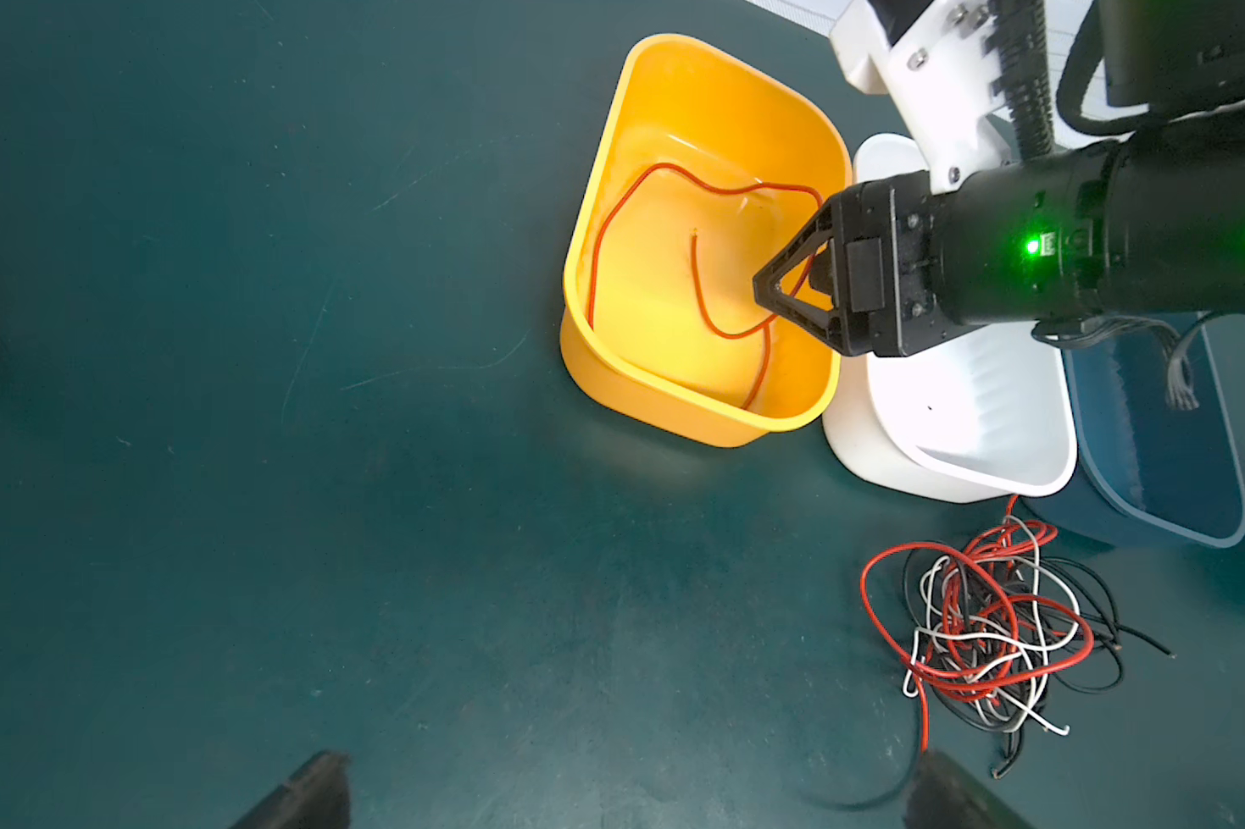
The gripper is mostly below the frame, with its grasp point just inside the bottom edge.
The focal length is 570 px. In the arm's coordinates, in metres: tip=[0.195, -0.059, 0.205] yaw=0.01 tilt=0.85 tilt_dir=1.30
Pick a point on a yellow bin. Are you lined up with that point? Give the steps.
Yellow bin: pixel (657, 407)
Where the gripper would land, going straight down: (490, 724)
Error right in the picture ≈ 0.076 m
Error up in the picture ≈ 0.151 m
Picture right, in the arm's axes = (cos(yaw), sin(yaw)) = (cos(0.01), sin(0.01)) = (1.000, 0.010)
Picture up, in the arm's axes = (-sin(yaw), cos(yaw)) = (-0.010, 1.000)
Move = error right × picture right + error up × picture up = 0.076 × (1.000, 0.010) + 0.151 × (-0.010, 1.000) = (0.074, 0.152) m
Target = tip + move = (0.195, -0.059) + (0.074, 0.152) = (0.269, 0.093) m
Length of the move = √(0.074² + 0.152²) = 0.169 m
Lined up (within 0.02 m)? 0.169 ≥ 0.02, so no
